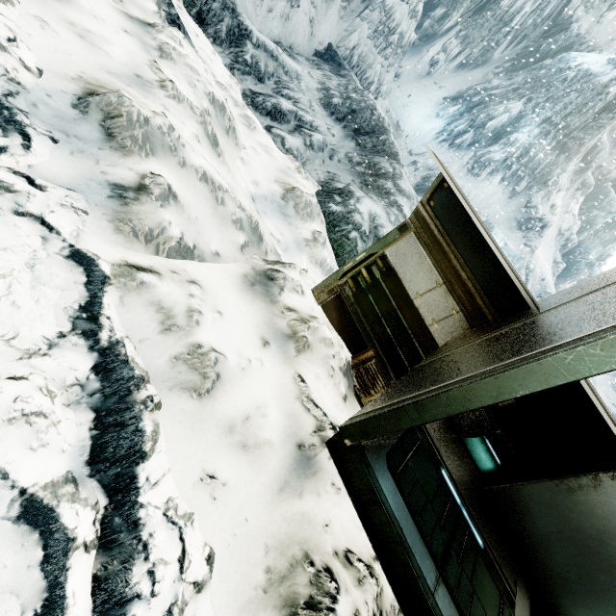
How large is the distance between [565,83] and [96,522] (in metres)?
35.9

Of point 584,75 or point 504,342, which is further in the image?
point 584,75

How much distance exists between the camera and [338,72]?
15.9m

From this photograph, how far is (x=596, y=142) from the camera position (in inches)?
1216

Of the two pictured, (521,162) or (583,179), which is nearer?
(521,162)

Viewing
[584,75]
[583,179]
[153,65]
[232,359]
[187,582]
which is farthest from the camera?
[583,179]

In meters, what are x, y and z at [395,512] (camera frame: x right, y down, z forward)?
(0.65, 1.53, 2.30)

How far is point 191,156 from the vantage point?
548cm

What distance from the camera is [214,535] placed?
3092mm

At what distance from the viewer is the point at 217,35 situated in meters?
10.9

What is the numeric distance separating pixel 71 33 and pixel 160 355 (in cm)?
584

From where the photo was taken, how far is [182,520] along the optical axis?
9.45ft

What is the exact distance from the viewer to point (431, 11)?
90.8ft

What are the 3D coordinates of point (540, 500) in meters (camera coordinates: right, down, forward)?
(2.35, 1.95, 3.12)

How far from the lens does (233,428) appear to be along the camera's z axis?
3.78 m

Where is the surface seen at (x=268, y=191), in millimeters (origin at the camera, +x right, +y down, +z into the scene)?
(-1097, -3213, 8461)

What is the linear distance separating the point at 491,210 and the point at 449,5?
752 inches

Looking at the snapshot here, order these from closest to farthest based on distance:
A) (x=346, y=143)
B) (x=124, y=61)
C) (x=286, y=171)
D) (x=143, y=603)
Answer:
(x=143, y=603)
(x=124, y=61)
(x=286, y=171)
(x=346, y=143)

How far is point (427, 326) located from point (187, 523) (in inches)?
173

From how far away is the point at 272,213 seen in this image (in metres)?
8.10

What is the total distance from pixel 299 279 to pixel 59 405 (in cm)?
449

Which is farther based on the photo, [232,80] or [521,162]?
[521,162]

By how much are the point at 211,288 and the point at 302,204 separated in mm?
4989
